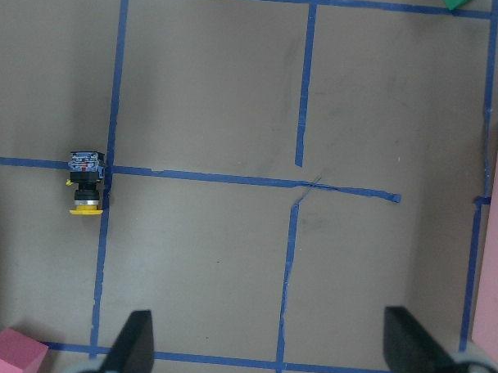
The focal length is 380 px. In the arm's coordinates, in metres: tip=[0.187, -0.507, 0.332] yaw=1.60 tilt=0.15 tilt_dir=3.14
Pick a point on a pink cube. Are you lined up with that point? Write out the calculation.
Pink cube: pixel (11, 354)
Where the gripper would land: (248, 237)
Gap right in the picture ≈ -0.286 m
Gap up in the picture ≈ -0.130 m
Picture right, in the arm's axes = (cos(yaw), sin(yaw)) = (cos(1.60), sin(1.60)) = (-0.029, 1.000)
Picture up, in the arm's axes = (-sin(yaw), cos(yaw)) = (-1.000, -0.029)
Move = gap right × picture right + gap up × picture up = -0.286 × (-0.029, 1.000) + (-0.130) × (-1.000, -0.029) = (0.138, -0.282) m
Target = tip + move = (0.187, -0.507) + (0.138, -0.282) = (0.325, -0.789) m
Length of the move = √(0.138² + (-0.282)²) = 0.314 m
Lined up (within 0.02 m)? 0.314 ≥ 0.02, so no
